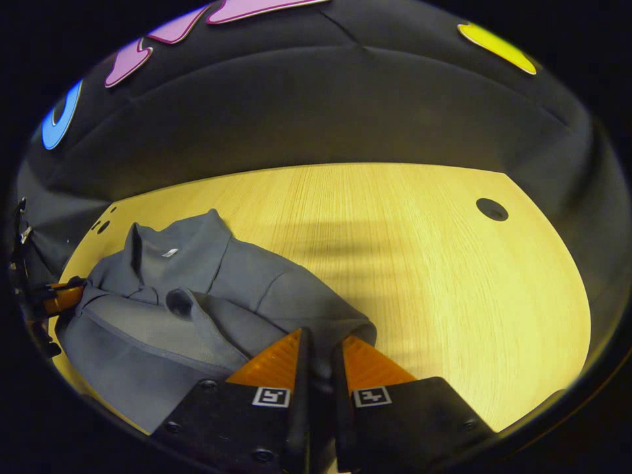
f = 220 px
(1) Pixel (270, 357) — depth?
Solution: Approximately 9.6 cm.
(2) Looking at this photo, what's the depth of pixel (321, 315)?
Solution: I'd say 16.0 cm.
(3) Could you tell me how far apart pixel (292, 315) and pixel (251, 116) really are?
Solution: The distance is about 31.9 cm.
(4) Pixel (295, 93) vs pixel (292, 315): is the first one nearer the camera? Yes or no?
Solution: no
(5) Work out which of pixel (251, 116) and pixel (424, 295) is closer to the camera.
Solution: Pixel (424, 295), it seems.
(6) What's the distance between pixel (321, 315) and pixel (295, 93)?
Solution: I get 31.9 cm.
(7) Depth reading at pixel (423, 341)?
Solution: Somewhere near 13.8 cm.
